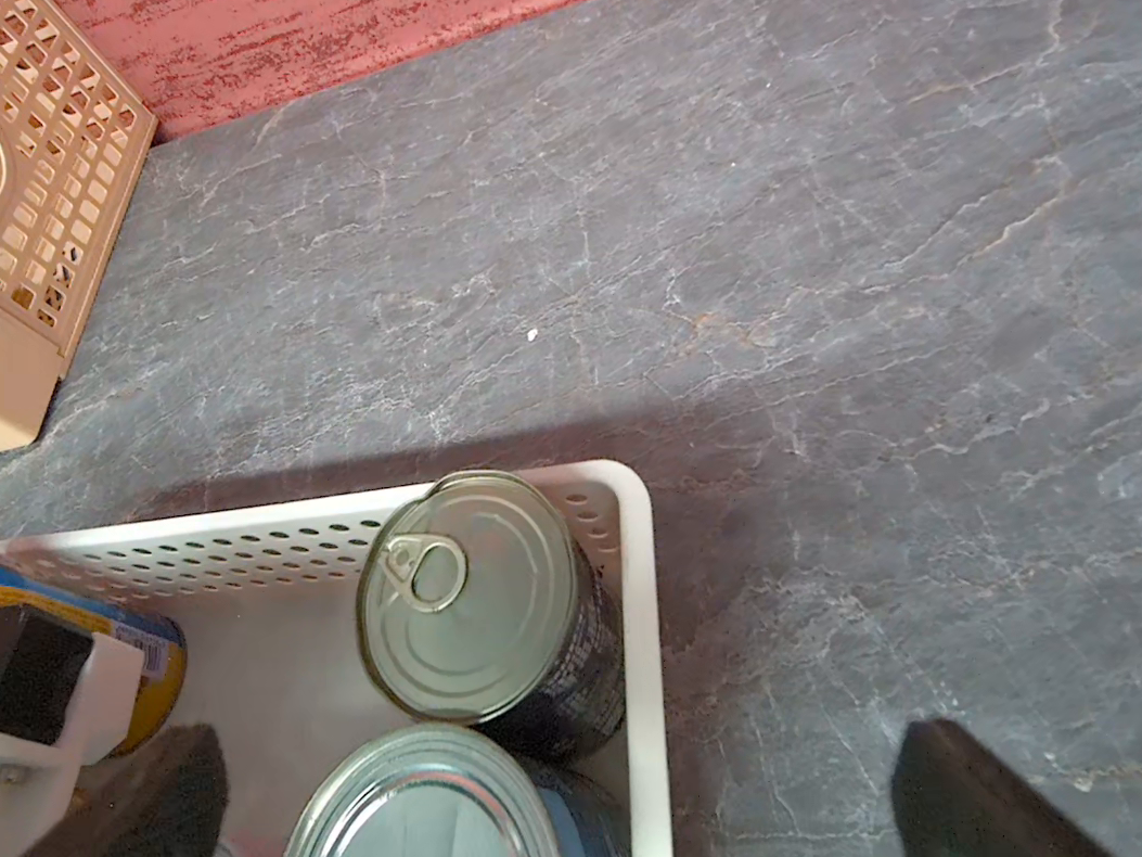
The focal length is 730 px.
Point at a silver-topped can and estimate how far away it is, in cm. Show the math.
Location: (490, 639)
Endpoints: (385, 694), (593, 570)
Size in pixels = √((593 - 385)² + (694 - 570)²) = 242 px
Actual size ≈ 7.2 cm
Depth = focal length · actual size / size in pixels = 730 · 7.2 / 242 = 21.7 cm
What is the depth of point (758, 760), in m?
0.275
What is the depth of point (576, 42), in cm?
53.4
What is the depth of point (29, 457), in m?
0.498
